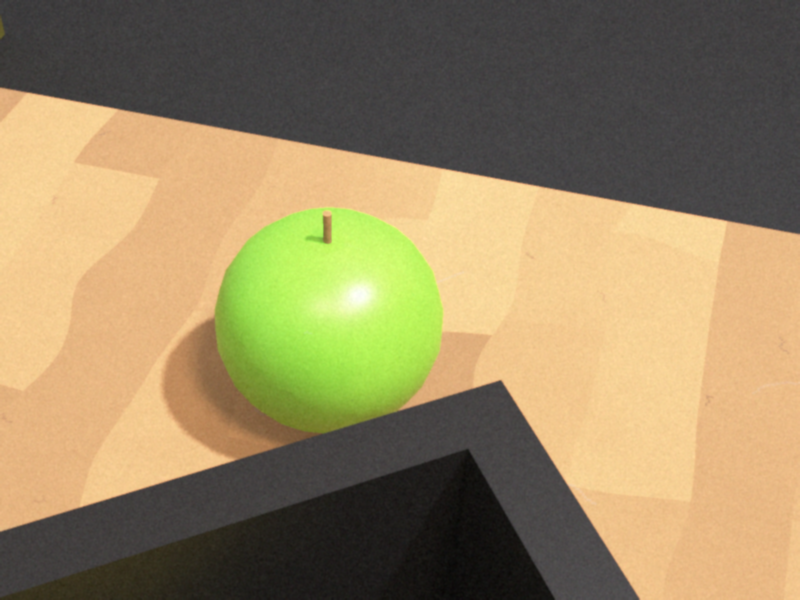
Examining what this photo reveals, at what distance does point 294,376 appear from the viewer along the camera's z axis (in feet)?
1.106

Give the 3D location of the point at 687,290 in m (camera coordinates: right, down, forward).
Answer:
(0.097, -0.003, 0.423)

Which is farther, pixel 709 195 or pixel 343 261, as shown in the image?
pixel 709 195

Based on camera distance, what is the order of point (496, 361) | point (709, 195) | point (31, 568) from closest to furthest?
point (31, 568) < point (496, 361) < point (709, 195)

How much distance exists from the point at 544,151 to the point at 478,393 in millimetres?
1291

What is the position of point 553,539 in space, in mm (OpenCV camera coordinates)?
(25, 39, 204)

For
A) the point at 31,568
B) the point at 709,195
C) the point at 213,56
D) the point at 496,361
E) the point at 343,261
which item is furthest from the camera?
the point at 213,56

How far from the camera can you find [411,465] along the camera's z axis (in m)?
0.215

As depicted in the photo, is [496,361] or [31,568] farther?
[496,361]

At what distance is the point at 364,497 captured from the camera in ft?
0.706

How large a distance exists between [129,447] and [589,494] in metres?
0.136

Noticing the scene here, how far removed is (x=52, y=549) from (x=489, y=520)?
0.241 feet

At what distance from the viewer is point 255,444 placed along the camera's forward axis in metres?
0.371

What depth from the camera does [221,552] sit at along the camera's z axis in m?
0.209

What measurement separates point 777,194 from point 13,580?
4.442 feet

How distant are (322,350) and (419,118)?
1.225 meters

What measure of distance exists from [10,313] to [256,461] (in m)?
0.220

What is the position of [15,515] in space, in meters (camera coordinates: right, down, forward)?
(-0.108, 0.061, 0.351)

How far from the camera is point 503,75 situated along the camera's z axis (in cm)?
160.5

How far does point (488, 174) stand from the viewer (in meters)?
1.459

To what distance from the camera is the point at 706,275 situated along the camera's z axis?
42.9 centimetres

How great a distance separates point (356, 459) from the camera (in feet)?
0.707
